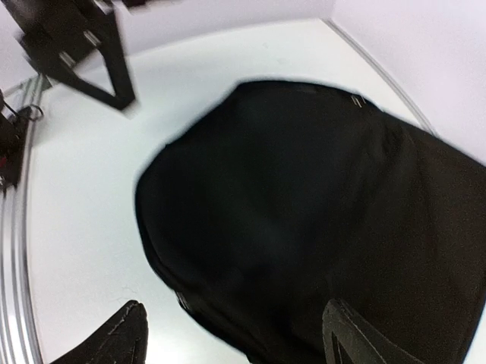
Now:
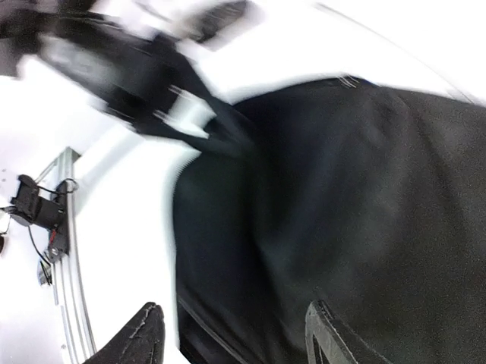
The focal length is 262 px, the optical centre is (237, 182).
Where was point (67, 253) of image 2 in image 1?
[14, 186]
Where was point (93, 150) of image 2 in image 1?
hidden
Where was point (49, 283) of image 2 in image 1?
out of view
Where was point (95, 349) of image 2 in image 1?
[30, 306]
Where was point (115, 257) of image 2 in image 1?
[73, 201]
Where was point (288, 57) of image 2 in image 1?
[296, 55]
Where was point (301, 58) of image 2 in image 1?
[308, 60]
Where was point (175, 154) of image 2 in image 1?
[166, 109]
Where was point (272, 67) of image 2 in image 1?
[280, 59]
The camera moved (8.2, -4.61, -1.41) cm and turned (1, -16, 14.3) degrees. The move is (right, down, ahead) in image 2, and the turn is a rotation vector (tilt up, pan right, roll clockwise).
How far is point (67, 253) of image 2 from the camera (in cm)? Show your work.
Match in image 1: (14, 186)
Lens distortion: too large to triangulate
Depth by eye: about 44.2 cm
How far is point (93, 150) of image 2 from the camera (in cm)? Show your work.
Match in image 1: hidden, so can't triangulate
Depth by eye: about 57.2 cm
